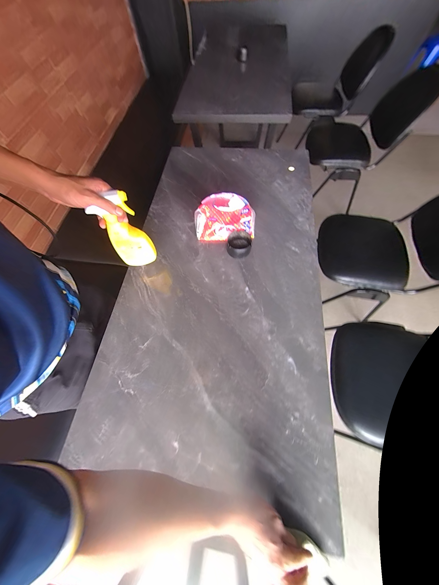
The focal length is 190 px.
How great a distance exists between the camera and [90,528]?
7.92 inches

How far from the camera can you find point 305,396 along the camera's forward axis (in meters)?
0.449

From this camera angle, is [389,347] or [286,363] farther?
[389,347]

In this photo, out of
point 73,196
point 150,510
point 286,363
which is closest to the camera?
point 150,510

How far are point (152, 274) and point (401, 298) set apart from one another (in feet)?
5.880

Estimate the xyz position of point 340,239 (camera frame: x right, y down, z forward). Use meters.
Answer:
(0.790, -0.346, 1.229)

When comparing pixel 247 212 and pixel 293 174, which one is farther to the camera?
pixel 293 174

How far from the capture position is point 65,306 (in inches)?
14.49

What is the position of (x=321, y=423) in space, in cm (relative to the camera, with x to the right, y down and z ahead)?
(23.1, 29.8, 42.6)

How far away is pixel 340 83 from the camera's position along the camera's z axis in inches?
60.14

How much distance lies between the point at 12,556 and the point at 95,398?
370 mm

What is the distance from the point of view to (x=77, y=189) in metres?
0.338

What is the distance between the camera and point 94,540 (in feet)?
0.645

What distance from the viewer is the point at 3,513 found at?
148 mm

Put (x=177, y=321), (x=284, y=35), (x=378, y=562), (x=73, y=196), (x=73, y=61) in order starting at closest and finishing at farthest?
1. (x=73, y=196)
2. (x=177, y=321)
3. (x=378, y=562)
4. (x=73, y=61)
5. (x=284, y=35)

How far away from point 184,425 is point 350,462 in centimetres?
108.7

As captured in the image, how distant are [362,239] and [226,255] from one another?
3.497ft

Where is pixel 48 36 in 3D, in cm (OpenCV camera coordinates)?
(-91.3, -136.6, 100.5)

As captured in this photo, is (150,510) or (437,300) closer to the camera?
(150,510)

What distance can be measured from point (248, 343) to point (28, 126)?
4.882ft

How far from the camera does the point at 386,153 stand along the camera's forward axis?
1.161 m

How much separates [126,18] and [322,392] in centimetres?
289.3

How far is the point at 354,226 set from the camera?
1.134 metres
